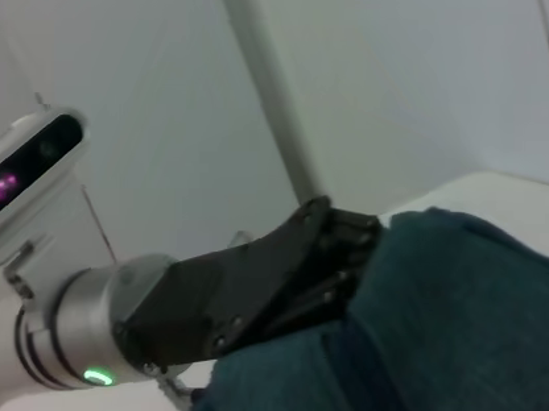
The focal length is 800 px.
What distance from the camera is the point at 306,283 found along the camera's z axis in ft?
0.92

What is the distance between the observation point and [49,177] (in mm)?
354

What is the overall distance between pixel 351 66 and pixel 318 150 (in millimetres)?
297

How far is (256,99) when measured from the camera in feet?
4.58

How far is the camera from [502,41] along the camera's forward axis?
0.74 m

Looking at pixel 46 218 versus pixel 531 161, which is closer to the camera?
pixel 46 218

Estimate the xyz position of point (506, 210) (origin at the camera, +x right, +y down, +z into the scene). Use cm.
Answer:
(22.2, 0.4, 77.0)

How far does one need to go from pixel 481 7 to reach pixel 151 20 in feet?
2.35

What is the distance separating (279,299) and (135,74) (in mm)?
1130

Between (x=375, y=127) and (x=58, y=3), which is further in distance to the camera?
(x=58, y=3)

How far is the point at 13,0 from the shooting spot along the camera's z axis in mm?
1294

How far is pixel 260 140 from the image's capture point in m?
1.42

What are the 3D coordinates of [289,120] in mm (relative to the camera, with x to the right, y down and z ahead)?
(27, -151, 1404)

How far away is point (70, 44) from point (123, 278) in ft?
3.46

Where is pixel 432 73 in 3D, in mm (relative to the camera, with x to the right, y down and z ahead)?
(176, -148, 888)

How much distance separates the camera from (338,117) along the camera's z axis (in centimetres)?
121.2

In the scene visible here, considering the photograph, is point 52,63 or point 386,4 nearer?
point 386,4

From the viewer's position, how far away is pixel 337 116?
3.987 ft

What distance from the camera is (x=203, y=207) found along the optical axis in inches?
56.45

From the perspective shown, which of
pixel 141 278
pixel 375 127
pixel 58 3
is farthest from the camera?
pixel 58 3

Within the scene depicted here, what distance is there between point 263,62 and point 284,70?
6.1 centimetres

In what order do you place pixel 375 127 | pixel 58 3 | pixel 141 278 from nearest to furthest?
pixel 141 278
pixel 375 127
pixel 58 3

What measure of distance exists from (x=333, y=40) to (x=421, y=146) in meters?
0.21
